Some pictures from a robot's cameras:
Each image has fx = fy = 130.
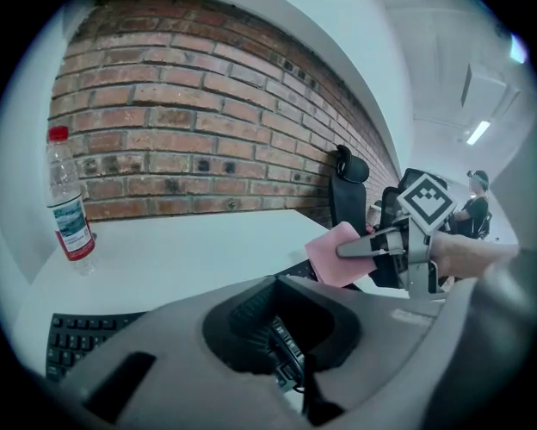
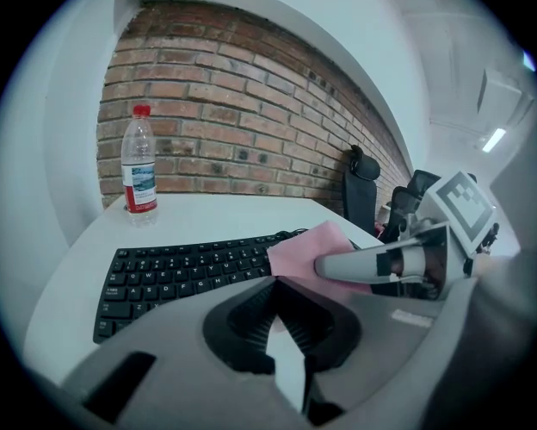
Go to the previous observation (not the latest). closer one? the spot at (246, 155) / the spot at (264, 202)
Out of the spot at (246, 155) and the spot at (264, 202), closest to the camera is the spot at (246, 155).
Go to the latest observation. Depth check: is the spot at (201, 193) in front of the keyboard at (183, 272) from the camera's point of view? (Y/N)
N
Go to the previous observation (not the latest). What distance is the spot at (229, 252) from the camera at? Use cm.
Measured from the camera, the spot at (229, 252) is 26.0 cm away.
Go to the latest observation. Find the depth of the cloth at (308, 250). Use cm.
The distance from the camera to the cloth at (308, 250) is 14.9 cm.
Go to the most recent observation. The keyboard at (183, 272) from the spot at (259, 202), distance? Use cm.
The segment joining the keyboard at (183, 272) and the spot at (259, 202) has a length of 35.8 cm.
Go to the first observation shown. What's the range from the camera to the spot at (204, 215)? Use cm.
From the look of it, the spot at (204, 215) is 39.2 cm from the camera.
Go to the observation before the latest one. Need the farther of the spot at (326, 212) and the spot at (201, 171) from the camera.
Comparing how far the spot at (326, 212) and the spot at (201, 171) are from the camera, the farther is the spot at (326, 212).
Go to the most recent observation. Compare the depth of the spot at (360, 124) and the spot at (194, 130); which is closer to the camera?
Between the spot at (360, 124) and the spot at (194, 130), the lens is nearest to the spot at (194, 130).
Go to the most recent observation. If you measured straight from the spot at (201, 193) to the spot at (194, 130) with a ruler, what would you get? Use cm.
The distance separating the spot at (201, 193) and the spot at (194, 130) is roughly 21.0 cm.
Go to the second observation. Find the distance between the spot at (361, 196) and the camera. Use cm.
Along the camera's viewing axis, the spot at (361, 196) is 61.7 cm out.
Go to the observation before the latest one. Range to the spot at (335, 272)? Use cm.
The spot at (335, 272) has a depth from the camera of 20.2 cm.
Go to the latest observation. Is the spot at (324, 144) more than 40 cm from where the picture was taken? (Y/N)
Y
